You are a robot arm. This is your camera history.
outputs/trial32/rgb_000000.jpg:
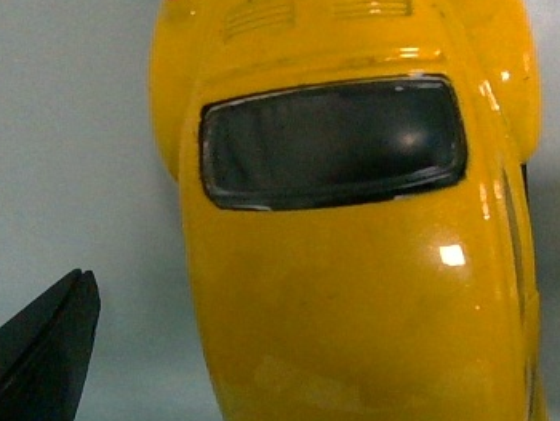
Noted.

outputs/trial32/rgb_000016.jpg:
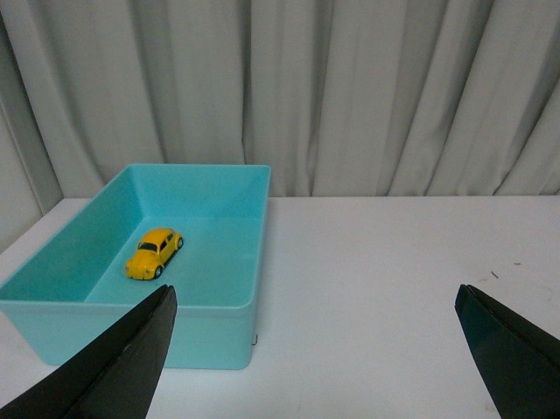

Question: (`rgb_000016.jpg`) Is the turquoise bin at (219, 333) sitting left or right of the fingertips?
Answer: Left, as far as I can tell.

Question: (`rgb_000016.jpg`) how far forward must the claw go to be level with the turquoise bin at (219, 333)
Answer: Something like 5.6 inches.

